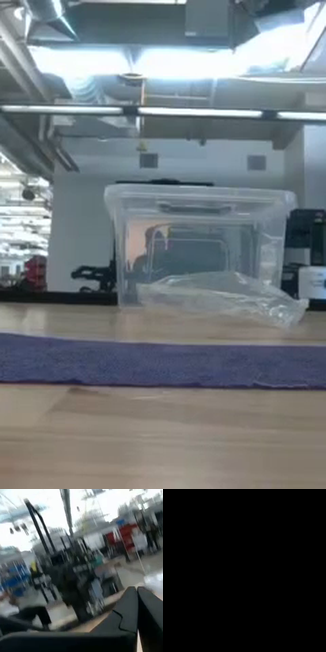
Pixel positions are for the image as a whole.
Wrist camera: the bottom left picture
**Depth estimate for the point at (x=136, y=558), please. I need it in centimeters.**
479.2 centimeters

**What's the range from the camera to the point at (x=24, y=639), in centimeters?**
3.8 centimeters

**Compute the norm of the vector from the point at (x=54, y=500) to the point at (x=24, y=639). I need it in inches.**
188.8 inches

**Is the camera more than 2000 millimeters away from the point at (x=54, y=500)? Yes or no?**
yes

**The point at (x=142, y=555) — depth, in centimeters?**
481.6 centimeters

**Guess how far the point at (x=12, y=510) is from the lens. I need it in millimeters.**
4355 millimeters

